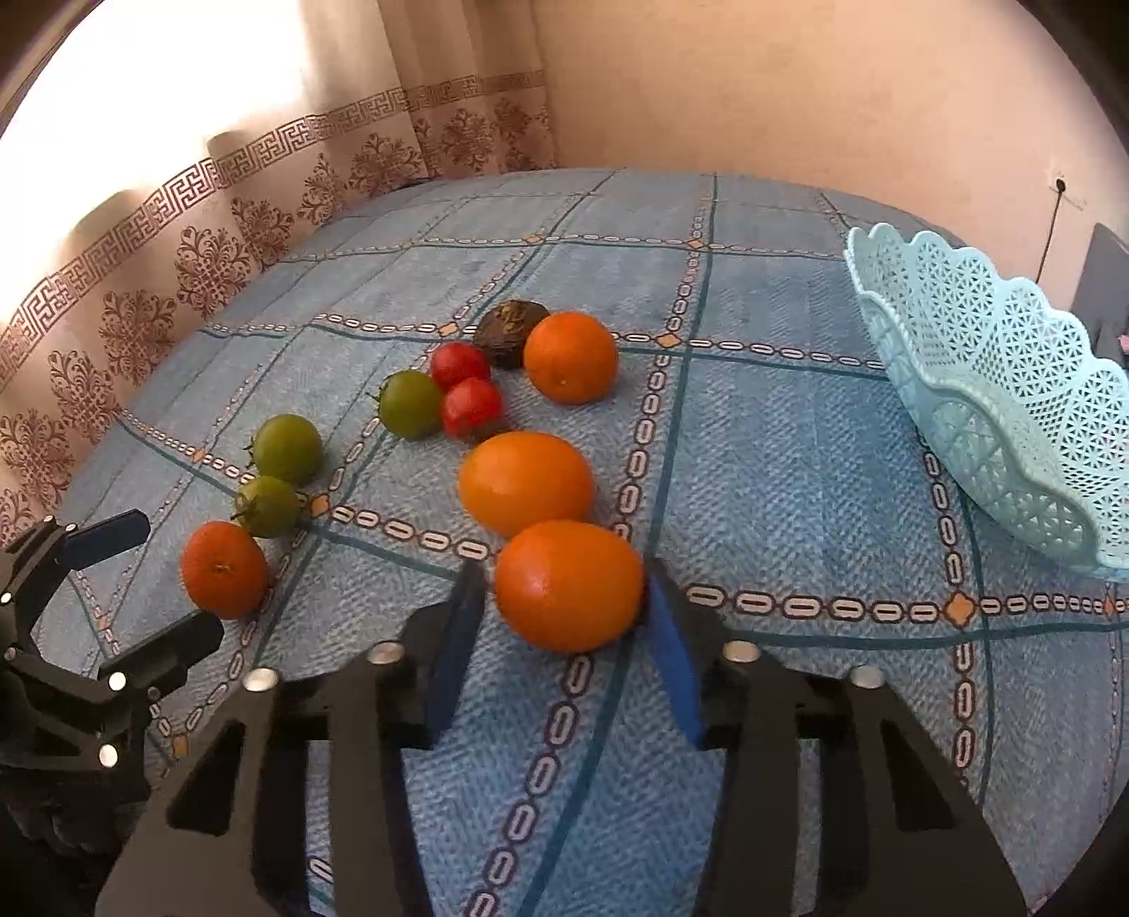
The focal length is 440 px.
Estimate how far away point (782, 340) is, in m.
0.192
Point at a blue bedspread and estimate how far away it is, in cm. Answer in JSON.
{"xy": [754, 450], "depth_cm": 15.4}
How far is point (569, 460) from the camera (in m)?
0.132
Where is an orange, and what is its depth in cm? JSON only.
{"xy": [566, 580], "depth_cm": 10.6}
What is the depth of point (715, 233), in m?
0.284
